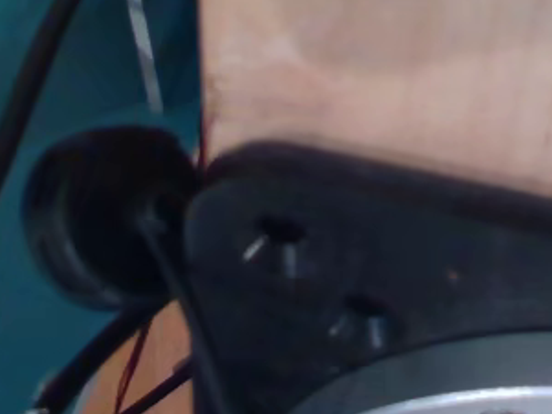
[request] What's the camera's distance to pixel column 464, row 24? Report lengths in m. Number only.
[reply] 0.118
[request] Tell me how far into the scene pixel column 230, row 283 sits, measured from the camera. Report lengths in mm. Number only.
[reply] 155
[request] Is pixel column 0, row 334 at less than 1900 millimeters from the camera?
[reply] yes
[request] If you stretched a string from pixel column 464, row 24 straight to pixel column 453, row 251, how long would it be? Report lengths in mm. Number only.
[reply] 32
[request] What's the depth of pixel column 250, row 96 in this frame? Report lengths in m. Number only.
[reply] 0.134
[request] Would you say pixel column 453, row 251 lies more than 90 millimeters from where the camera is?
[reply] yes
